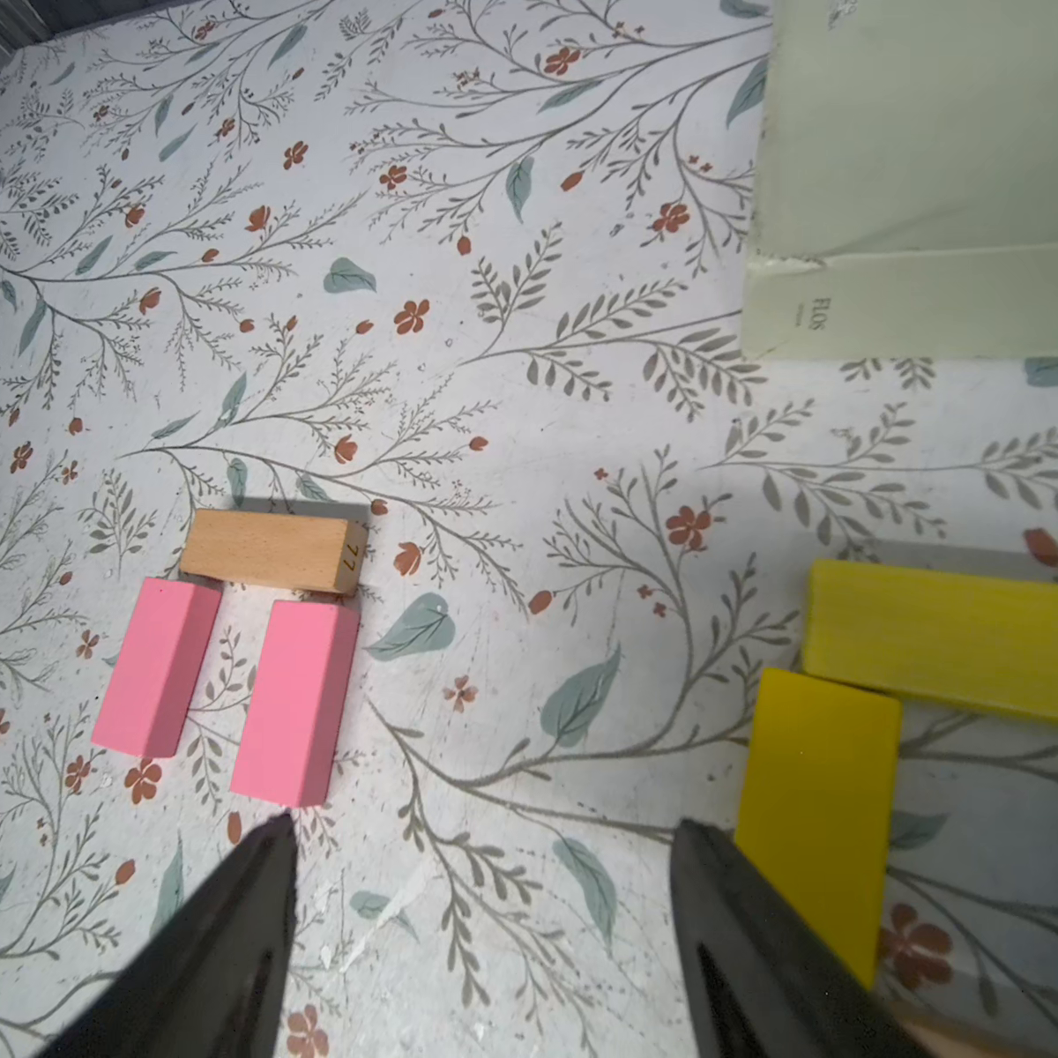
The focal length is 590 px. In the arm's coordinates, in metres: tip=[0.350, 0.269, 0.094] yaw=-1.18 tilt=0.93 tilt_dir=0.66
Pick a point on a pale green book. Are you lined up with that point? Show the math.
Pale green book: at (1047, 178)
Spot straight below the gripper: (593, 834)
Offset right in the image ≈ 0.126 m
Offset up in the image ≈ 0.133 m
Image right, in the arm's axes = (cos(yaw), sin(yaw)) = (cos(-1.18), sin(-1.18)) = (0.381, -0.925)
Image up, in the arm's axes = (-sin(yaw), cos(yaw)) = (0.925, 0.381)
Move = offset right · image right + offset up · image up = 0.126 · (0.381, -0.925) + 0.133 · (0.925, 0.381) = (0.171, -0.066) m
Target = tip + move = (0.350, 0.269) + (0.171, -0.066) = (0.521, 0.203) m
Length of the move = √(0.171² + (-0.066)²) = 0.183 m
Lined up (within 0.02 m)? 0.183 ≥ 0.02, so no
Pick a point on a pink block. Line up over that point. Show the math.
Pink block: at (283, 762)
Spot straight below the gripper: (593, 834)
Offset right in the image ≈ -0.097 m
Offset up in the image ≈ 0.018 m
Image right, in the arm's axes = (cos(yaw), sin(yaw)) = (cos(-1.18), sin(-1.18)) = (0.381, -0.925)
Image up, in the arm's axes = (-sin(yaw), cos(yaw)) = (0.925, 0.381)
Move = offset right · image right + offset up · image up = -0.097 · (0.381, -0.925) + 0.018 · (0.925, 0.381) = (-0.020, 0.097) m
Target = tip + move = (0.350, 0.269) + (-0.020, 0.097) = (0.330, 0.366) m
Length of the move = √((-0.020)² + 0.097²) = 0.099 m
Lined up before the move (within 0.02 m)? 0.099 ≥ 0.02, so no
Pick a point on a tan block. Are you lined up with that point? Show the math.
Tan block: at (295, 553)
Spot straight below the gripper: (593, 834)
Offset right in the image ≈ -0.101 m
Offset up in the image ≈ 0.085 m
Image right, in the arm's axes = (cos(yaw), sin(yaw)) = (cos(-1.18), sin(-1.18)) = (0.381, -0.925)
Image up, in the arm's axes = (-sin(yaw), cos(yaw)) = (0.925, 0.381)
Move = offset right · image right + offset up · image up = -0.101 · (0.381, -0.925) + 0.085 · (0.925, 0.381) = (0.040, 0.126) m
Target = tip + move = (0.350, 0.269) + (0.040, 0.126) = (0.390, 0.395) m
Length of the move = √(0.040² + 0.126²) = 0.132 m
Lined up (within 0.02 m)? 0.132 ≥ 0.02, so no
